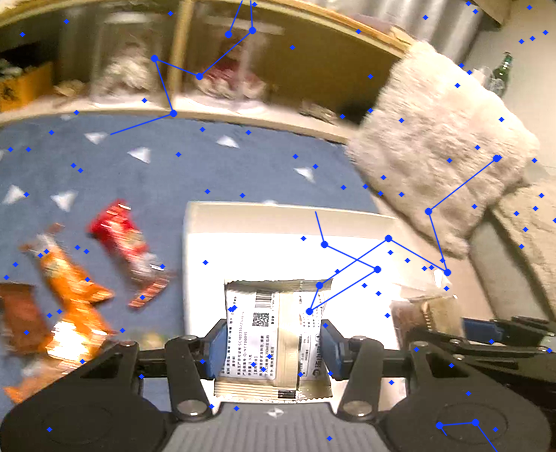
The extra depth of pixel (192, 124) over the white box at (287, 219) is 136 mm.
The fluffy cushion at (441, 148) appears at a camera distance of 456 mm.
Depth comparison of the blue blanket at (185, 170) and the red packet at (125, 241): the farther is the blue blanket.
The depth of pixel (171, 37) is 463 mm.
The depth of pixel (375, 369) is 74 mm.
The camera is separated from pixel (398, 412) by 51 mm.
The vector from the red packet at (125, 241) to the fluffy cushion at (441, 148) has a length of 536 mm.
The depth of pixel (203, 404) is 57 mm.
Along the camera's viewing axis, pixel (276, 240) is 382 mm out.
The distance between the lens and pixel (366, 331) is 320 mm.
